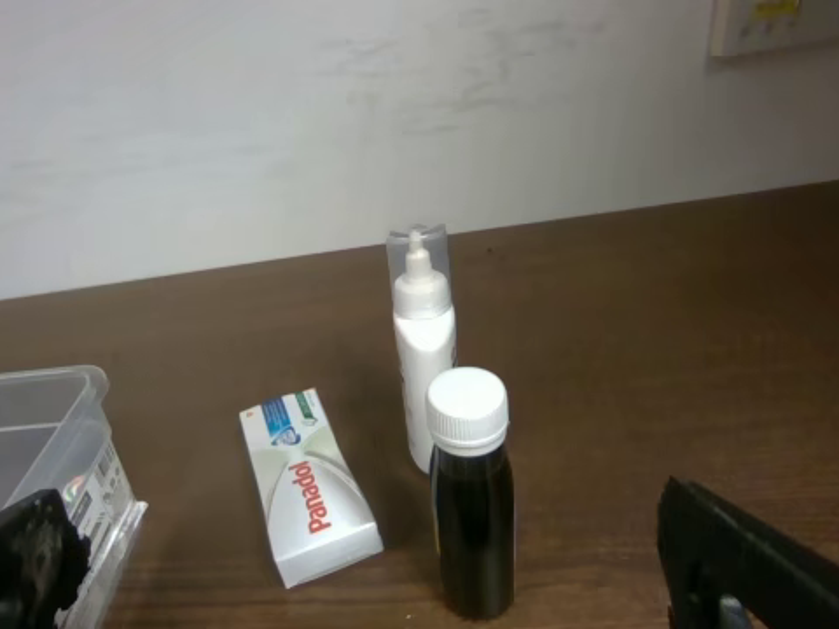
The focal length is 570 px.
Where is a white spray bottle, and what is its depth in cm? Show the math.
Pixel: (420, 352)
Endpoints: (397, 352), (455, 347)
Size in the image = √((455 − 397)² + (352 − 347)²) = 58 px
Physical size ≈ 2.9 cm
Depth = focal length × physical size ÷ size in the image = 570 × 2.9 ÷ 58 = 28.5 cm
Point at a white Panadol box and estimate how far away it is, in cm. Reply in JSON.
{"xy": [308, 486], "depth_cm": 29.9}
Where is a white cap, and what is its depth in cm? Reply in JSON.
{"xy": [469, 409], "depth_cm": 20.4}
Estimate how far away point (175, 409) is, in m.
0.424
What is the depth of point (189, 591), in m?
0.286
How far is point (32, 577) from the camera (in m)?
0.078
